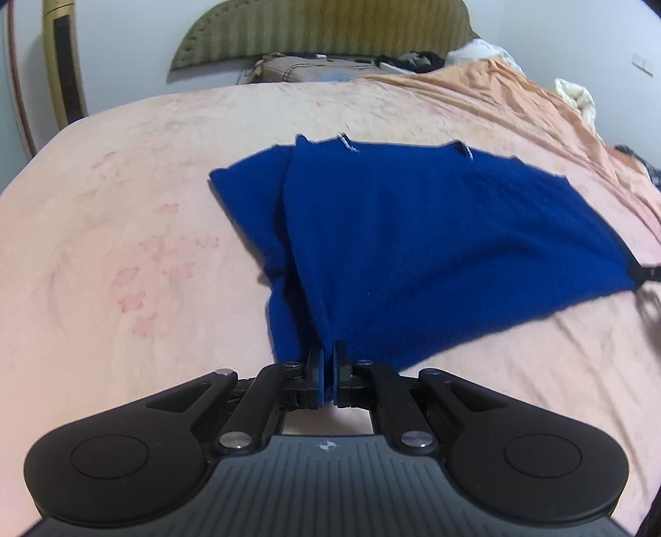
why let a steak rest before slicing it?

Resting helps the meat hold on to more of its juices when it's cut.

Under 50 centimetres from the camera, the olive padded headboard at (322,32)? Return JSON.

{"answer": false}

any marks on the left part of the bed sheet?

faint reddish-pink blotches

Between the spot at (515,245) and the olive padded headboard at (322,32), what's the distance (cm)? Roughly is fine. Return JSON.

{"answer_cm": 146}

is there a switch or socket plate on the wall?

Yes, there's a small white plate on the wall at the right.

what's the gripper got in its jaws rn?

a blue piece of fabric

